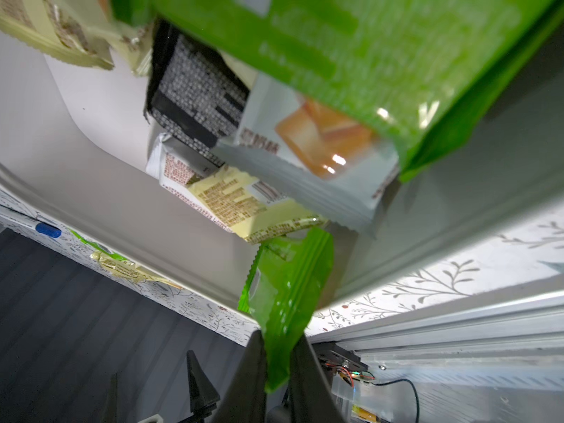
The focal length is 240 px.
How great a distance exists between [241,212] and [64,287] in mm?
739

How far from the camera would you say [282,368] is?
78mm

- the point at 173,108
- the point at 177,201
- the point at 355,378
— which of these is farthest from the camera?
the point at 355,378

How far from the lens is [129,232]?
0.155m

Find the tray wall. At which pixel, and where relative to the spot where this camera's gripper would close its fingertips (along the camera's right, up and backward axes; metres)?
(62, 219), offset (-0.135, 0.044, -0.049)

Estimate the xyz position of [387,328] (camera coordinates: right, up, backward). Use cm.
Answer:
(10.4, -10.8, -23.7)

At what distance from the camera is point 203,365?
0.592 metres

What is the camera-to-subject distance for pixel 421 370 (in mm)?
287

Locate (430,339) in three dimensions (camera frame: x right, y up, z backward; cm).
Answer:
(13.7, -11.1, -22.2)

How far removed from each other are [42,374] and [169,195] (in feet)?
2.064

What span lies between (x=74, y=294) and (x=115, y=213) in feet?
2.065

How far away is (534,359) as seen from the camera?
17.7 cm

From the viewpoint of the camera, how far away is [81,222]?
0.148 m

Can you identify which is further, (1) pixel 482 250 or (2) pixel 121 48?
(1) pixel 482 250

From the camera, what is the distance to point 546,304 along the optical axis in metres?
0.138

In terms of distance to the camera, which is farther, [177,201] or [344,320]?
[344,320]

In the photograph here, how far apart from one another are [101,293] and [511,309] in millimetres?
776

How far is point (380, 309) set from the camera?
0.700 feet

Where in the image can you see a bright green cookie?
(282, 290)
